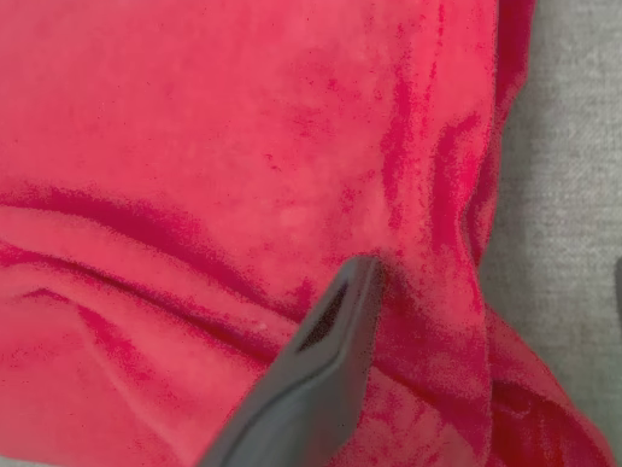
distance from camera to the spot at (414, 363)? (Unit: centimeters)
Around 11.9 centimeters

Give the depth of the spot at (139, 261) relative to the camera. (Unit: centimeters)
Around 15.4 centimeters

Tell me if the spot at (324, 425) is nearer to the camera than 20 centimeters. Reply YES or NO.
YES

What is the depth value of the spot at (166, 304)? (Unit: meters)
Around 0.155 meters

